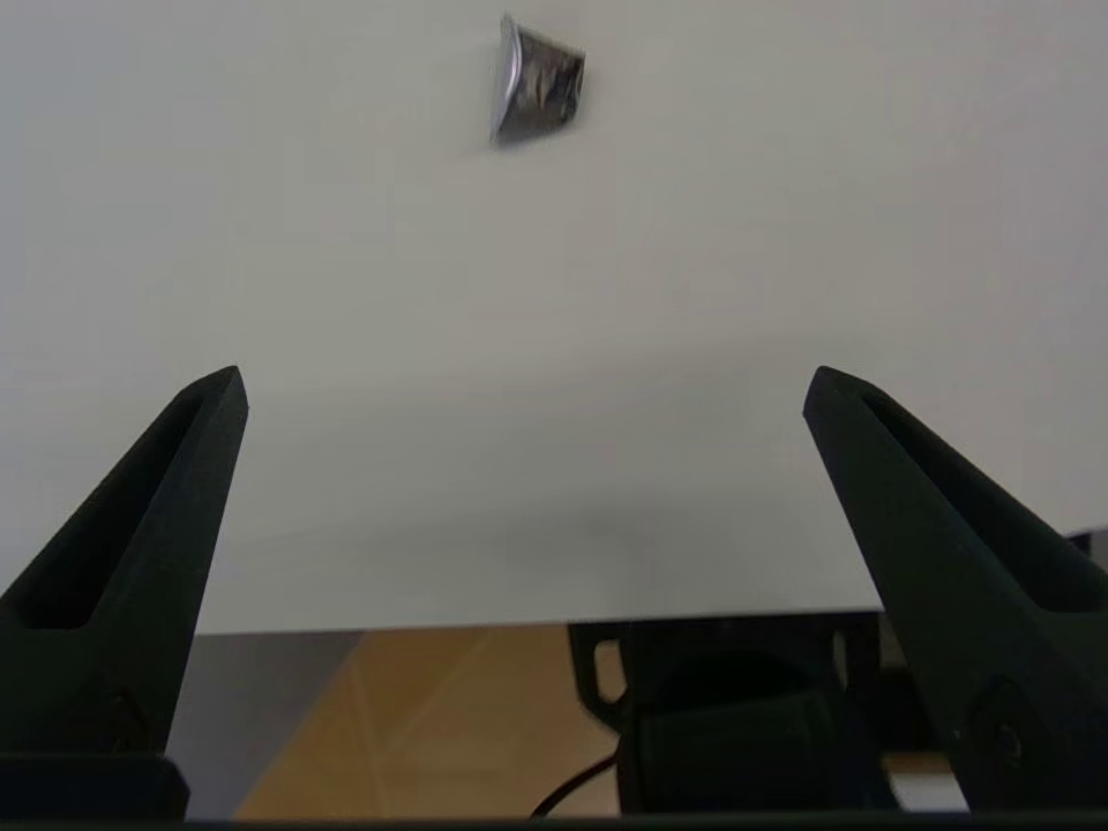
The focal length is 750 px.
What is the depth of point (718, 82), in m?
0.227
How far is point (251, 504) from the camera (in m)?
0.299
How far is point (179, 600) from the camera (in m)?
0.090
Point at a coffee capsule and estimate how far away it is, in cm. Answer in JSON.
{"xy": [539, 80], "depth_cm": 22.0}
